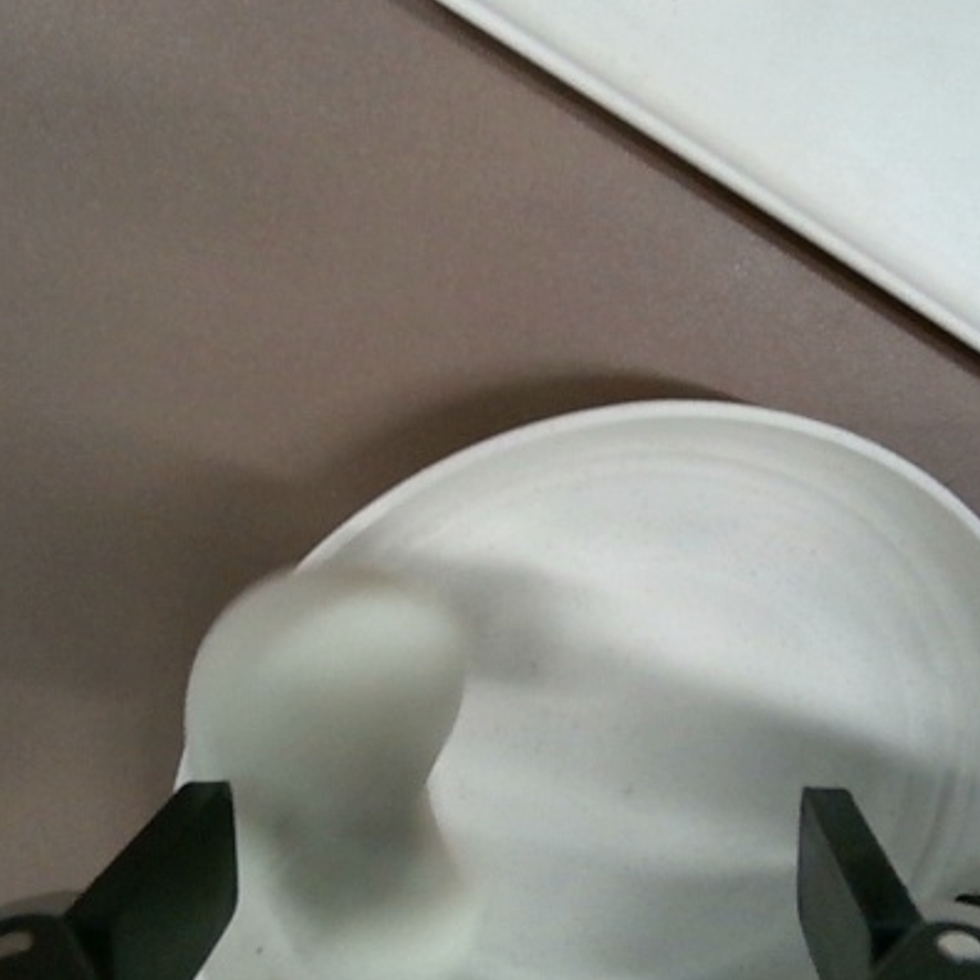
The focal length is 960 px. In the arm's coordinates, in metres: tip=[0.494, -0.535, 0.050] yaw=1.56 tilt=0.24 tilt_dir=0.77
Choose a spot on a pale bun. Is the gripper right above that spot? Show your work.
Pale bun: at (327, 716)
Where the gripper would land: (493, 716)
Offset right in the image ≈ -0.031 m
Offset up in the image ≈ 0.016 m
Image right, in the arm's axes = (cos(yaw), sin(yaw)) = (cos(1.56), sin(1.56)) = (0.011, 1.000)
Image up, in the arm's axes = (-sin(yaw), cos(yaw)) = (-1.000, 0.011)
Move = offset right × image right + offset up × image up = -0.031 × (0.011, 1.000) + 0.016 × (-1.000, 0.011) = (-0.016, -0.031) m
New position = tip + move = (0.494, -0.535) + (-0.016, -0.031) = (0.478, -0.566) m
Distance to move = √((-0.016)² + (-0.031)²) = 0.035 m
Lined up (within 0.02 m)? 0.035 ≥ 0.02, so no
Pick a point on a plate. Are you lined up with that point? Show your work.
Plate: at (743, 619)
Where the gripper would land: (493, 716)
Offset right in the image ≈ 0.056 m
Offset up in the image ≈ 0.019 m
Image right, in the arm's axes = (cos(yaw), sin(yaw)) = (cos(1.56), sin(1.56)) = (0.011, 1.000)
Image up, in the arm's axes = (-sin(yaw), cos(yaw)) = (-1.000, 0.011)
Move = offset right × image right + offset up × image up = 0.056 × (0.011, 1.000) + 0.019 × (-1.000, 0.011) = (-0.018, 0.056) m
New position = tip + move = (0.494, -0.535) + (-0.018, 0.056) = (0.476, -0.479) m
Distance to move = √((-0.018)² + 0.056²) = 0.059 m
Lined up (within 0.02 m)? 0.059 ≥ 0.02, so no
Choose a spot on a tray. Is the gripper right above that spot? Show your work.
Tray: at (892, 122)
Where the gripper would land: (493, 716)
Offset right in the image ≈ 0.086 m
Offset up in the image ≈ 0.122 m
Image right, in the arm's axes = (cos(yaw), sin(yaw)) = (cos(1.56), sin(1.56)) = (0.011, 1.000)
Image up, in the arm's axes = (-sin(yaw), cos(yaw)) = (-1.000, 0.011)
Move = offset right × image right + offset up × image up = 0.086 × (0.011, 1.000) + 0.122 × (-1.000, 0.011) = (-0.121, 0.087) m
New position = tip + move = (0.494, -0.535) + (-0.121, 0.087) = (0.373, -0.448) m
Distance to move = √((-0.121)² + 0.087²) = 0.149 m
Lined up (within 0.02 m)? 0.149 ≥ 0.02, so no
